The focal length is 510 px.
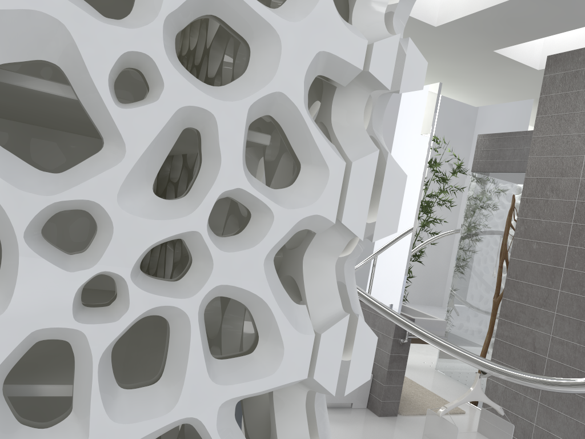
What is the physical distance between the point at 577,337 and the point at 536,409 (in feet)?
1.67

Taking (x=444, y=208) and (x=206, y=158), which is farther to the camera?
(x=444, y=208)

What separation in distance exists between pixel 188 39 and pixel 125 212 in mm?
1829

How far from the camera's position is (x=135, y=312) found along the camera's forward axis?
73 centimetres

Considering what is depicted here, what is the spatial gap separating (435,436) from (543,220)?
155 cm

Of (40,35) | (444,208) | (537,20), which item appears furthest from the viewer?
(444,208)

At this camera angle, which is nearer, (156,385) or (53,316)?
(53,316)

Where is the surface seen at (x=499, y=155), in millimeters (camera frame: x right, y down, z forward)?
(2315, -721, 5680)

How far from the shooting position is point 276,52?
31.3 inches

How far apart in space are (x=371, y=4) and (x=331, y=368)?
0.67m

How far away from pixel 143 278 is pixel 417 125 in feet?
13.1

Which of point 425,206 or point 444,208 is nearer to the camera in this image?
point 425,206

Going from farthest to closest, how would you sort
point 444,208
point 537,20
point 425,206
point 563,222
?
point 444,208, point 425,206, point 537,20, point 563,222

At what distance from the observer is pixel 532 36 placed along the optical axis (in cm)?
540

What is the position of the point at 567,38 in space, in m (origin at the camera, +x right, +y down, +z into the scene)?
(3.28, -2.16, 6.04)

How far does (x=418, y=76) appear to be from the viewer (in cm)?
91

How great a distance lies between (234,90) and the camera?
79 centimetres

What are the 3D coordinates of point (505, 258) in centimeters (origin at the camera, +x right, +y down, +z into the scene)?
(212, 39, 505)

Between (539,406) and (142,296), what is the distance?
116 inches

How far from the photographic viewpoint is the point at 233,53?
158 cm

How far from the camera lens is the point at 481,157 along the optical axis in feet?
19.4

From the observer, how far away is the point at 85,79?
687mm

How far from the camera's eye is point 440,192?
8.52 meters
